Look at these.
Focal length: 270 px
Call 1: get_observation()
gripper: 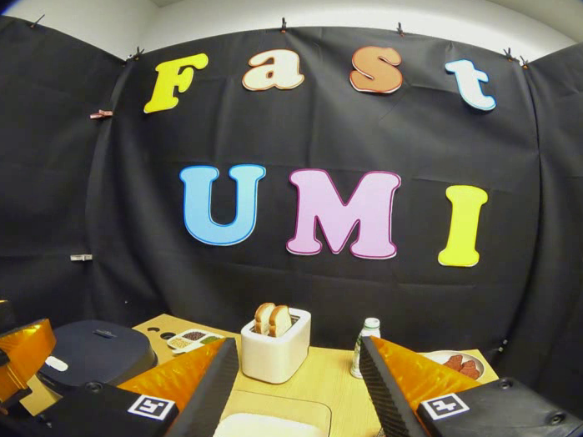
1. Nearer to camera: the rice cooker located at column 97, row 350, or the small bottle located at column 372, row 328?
The rice cooker
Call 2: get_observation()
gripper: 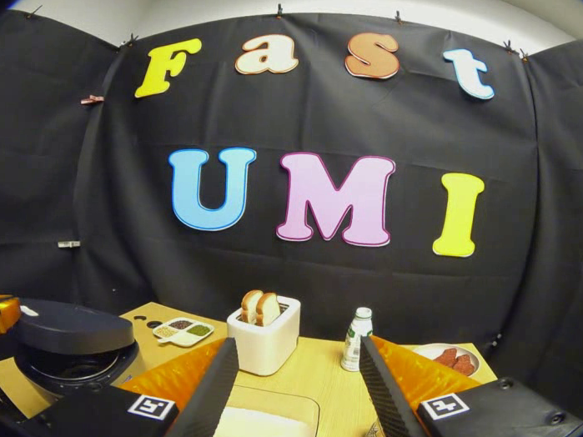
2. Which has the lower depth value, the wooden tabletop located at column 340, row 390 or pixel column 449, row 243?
The wooden tabletop located at column 340, row 390
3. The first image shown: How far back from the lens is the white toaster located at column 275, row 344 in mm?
~550 millimetres
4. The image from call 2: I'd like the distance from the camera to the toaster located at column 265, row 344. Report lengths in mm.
~536 millimetres
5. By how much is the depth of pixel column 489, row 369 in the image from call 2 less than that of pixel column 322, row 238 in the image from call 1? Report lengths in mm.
450 millimetres
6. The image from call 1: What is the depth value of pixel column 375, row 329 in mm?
~601 millimetres
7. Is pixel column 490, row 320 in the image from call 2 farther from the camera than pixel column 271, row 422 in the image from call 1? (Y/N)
Y
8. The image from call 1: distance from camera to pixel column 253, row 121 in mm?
~963 millimetres
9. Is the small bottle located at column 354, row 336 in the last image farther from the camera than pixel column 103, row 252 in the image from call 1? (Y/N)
N
